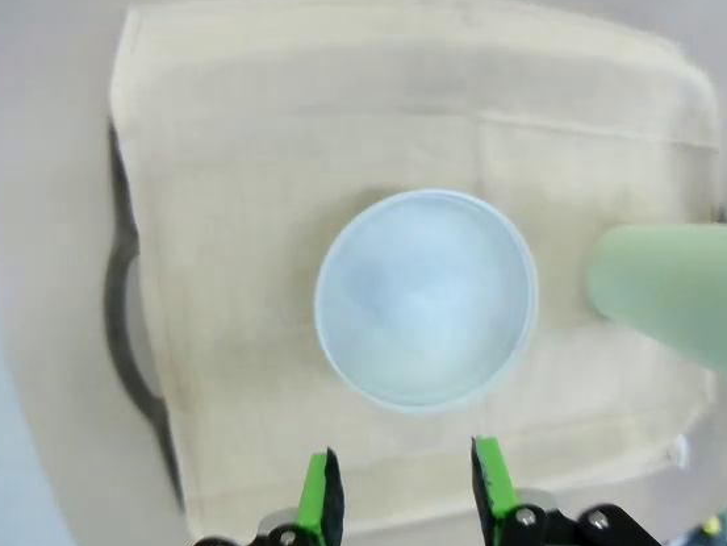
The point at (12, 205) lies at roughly 0.22 m from the camera.
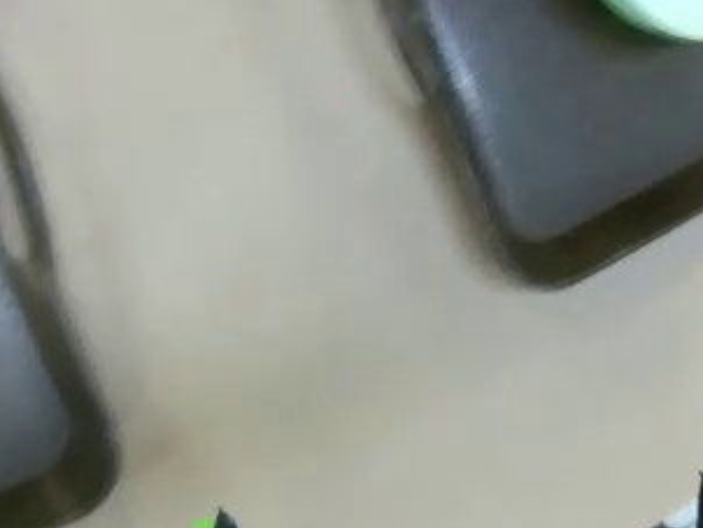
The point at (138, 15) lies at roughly 0.34 m from the camera.
